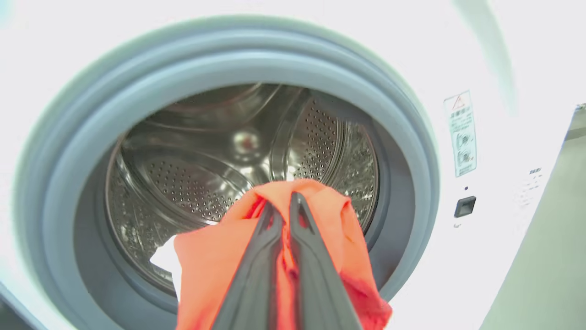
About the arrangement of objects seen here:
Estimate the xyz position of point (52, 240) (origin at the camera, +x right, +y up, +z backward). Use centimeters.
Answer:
(-14.3, -4.7, -12.5)

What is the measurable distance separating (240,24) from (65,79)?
0.282 ft

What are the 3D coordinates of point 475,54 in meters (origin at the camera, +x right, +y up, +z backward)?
(0.126, 0.073, -0.148)

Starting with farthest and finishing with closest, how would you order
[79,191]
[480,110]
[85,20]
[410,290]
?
[410,290]
[480,110]
[79,191]
[85,20]

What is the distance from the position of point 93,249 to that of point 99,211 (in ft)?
0.096

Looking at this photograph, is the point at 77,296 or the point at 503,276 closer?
the point at 77,296

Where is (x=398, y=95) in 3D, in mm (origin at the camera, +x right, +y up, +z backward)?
(70, 43, -146)

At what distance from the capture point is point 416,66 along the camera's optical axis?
0.471 ft

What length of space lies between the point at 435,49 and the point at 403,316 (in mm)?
288

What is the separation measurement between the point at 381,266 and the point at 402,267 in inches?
1.38

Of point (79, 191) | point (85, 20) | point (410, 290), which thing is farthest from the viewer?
point (410, 290)

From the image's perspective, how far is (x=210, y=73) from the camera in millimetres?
113

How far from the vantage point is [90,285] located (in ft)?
0.517

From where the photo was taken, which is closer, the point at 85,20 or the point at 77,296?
the point at 85,20

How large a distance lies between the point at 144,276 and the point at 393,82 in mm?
302

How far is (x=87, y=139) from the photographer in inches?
4.34

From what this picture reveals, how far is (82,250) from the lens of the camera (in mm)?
150

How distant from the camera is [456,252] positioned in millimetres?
238

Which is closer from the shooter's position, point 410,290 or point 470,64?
point 470,64

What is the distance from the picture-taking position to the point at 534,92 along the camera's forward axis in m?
0.159

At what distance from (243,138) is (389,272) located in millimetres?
353

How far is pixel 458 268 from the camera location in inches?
9.81

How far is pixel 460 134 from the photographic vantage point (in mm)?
177
